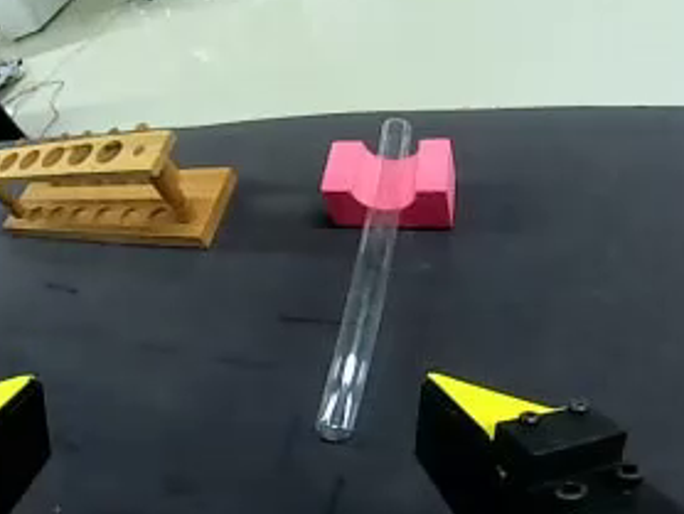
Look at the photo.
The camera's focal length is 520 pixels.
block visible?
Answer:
Yes
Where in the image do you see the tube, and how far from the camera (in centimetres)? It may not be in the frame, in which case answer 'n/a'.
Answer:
(360,284), 31.0 cm
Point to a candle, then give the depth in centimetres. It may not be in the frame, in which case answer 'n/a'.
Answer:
n/a
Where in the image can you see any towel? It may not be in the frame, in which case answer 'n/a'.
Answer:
n/a
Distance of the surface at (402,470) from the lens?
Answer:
Maybe 24.7 cm.
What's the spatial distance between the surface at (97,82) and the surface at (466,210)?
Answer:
That's roughly 248.7 cm.
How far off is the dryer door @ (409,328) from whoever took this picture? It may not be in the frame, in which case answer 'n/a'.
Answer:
n/a
